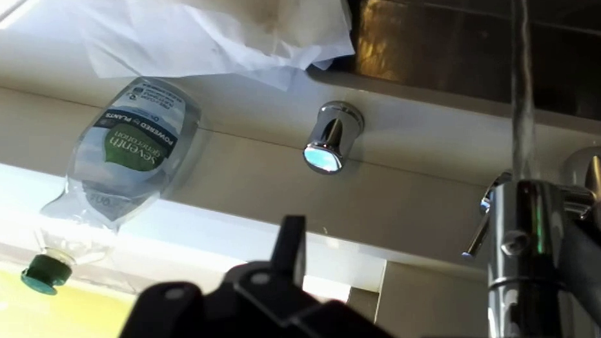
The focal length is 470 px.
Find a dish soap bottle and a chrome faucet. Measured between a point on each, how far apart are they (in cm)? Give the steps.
Dish soap bottle: pixel (133, 144), depth ≈ 43.7 cm
Chrome faucet: pixel (595, 200), depth ≈ 39.9 cm
Gap in the image plane ≈ 40.8 cm
Depth gap = 43.7 - 39.9 = 3.8 cm
Total distance = √(gap in the image plane² + depth gap²) = √(40.8² + 3.8²) = 41.0 cm
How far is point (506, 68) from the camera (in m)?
0.473
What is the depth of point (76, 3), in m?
0.379
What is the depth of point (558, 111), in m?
0.447
